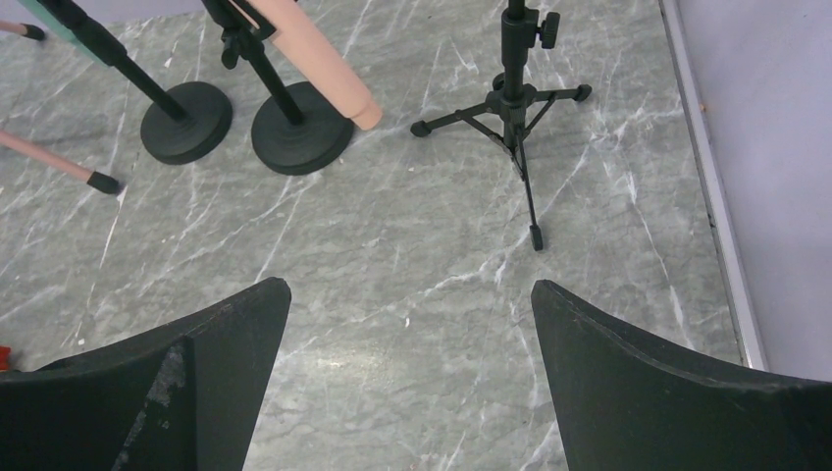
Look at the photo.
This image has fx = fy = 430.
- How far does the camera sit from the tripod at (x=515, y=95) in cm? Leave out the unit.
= 33.2
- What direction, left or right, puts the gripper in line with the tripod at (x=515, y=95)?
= right
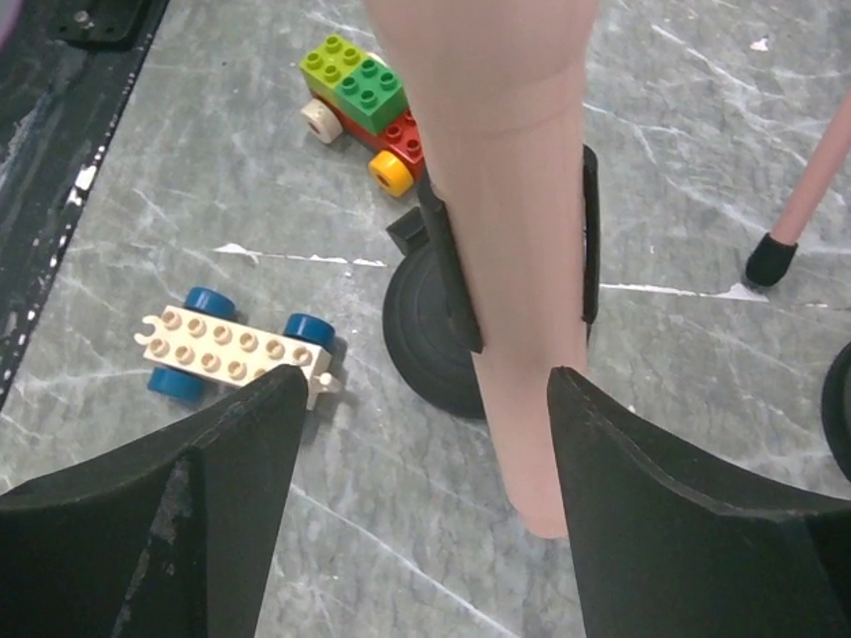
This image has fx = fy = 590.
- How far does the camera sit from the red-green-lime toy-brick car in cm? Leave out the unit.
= 34.2
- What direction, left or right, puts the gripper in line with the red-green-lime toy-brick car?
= left
